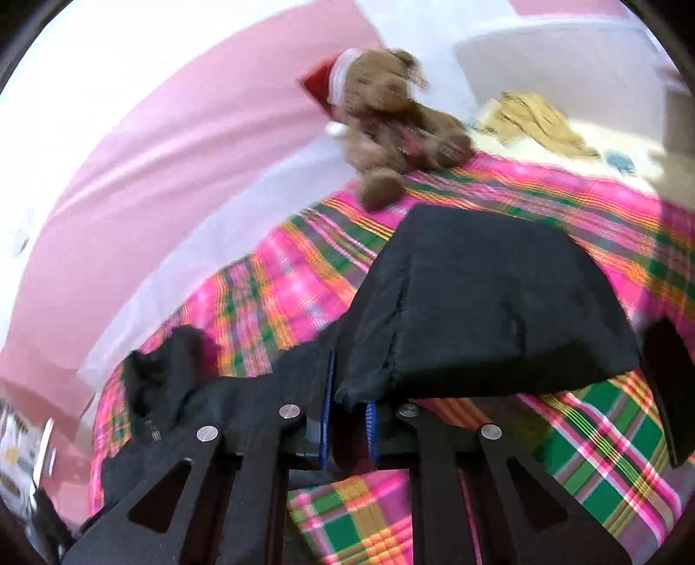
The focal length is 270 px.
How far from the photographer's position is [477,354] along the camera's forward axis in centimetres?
9.3

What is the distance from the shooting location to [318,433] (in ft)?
0.23

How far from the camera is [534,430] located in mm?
166

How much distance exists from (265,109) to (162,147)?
0.31 metres

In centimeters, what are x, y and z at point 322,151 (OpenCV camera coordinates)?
(-6.8, -42.1, 71.5)

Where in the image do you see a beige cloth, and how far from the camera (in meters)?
[539,122], 0.467 meters

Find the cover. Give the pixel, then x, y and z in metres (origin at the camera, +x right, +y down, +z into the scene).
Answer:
(278, 300), at (-0.136, 0.016, 0.530)

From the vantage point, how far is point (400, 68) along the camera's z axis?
1.506 ft

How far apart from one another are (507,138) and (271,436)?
82.5cm

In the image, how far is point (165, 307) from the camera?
74.1cm

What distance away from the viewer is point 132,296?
2.213 feet

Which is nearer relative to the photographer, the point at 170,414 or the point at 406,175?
the point at 170,414

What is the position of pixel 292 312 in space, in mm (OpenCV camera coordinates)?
(-96, 35, 477)

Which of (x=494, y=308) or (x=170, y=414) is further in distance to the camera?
(x=170, y=414)

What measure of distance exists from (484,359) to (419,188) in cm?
57.6

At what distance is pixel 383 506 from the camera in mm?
185

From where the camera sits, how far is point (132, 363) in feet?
1.45

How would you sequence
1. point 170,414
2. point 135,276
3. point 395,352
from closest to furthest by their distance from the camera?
point 395,352 → point 170,414 → point 135,276

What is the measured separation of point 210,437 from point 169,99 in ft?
2.74
